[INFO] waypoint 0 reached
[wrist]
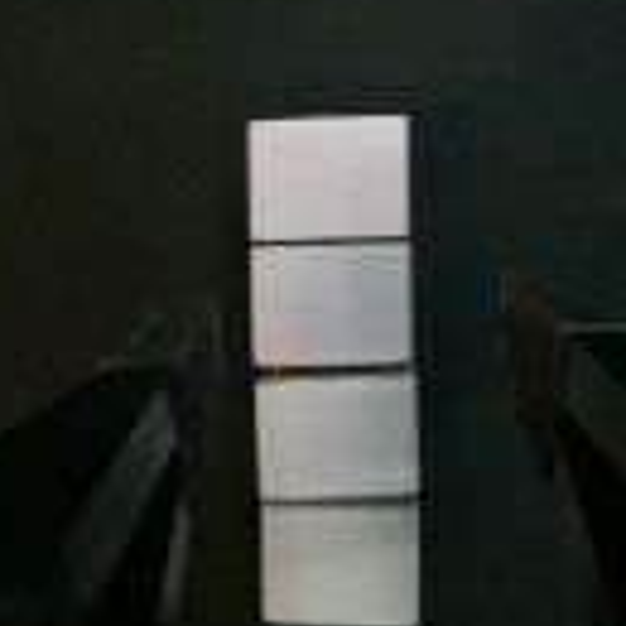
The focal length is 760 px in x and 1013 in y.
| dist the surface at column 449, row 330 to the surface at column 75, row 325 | 10.2cm |
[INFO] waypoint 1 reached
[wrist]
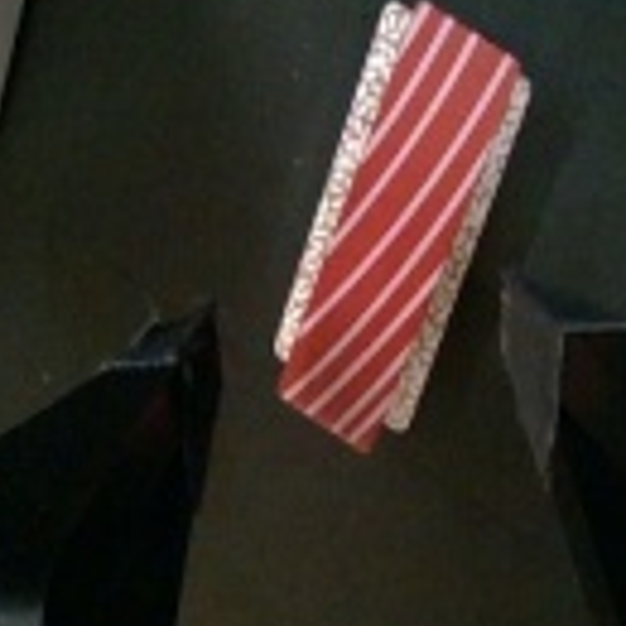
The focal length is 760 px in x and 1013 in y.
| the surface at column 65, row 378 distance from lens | 24.2cm |
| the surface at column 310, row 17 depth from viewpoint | 20.6cm |
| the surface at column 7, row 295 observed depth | 24.3cm |
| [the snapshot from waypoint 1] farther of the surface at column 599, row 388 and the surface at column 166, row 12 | the surface at column 166, row 12 |
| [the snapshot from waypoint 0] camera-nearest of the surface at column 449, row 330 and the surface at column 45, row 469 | the surface at column 45, row 469 |
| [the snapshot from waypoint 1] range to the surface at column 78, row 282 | 23.6cm |
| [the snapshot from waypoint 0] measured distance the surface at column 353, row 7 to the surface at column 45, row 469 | 13.9cm |
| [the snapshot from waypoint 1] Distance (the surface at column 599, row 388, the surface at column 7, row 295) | 19.6cm |
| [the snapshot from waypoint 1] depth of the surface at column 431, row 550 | 22.1cm |
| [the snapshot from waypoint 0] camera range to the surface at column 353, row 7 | 19.8cm |
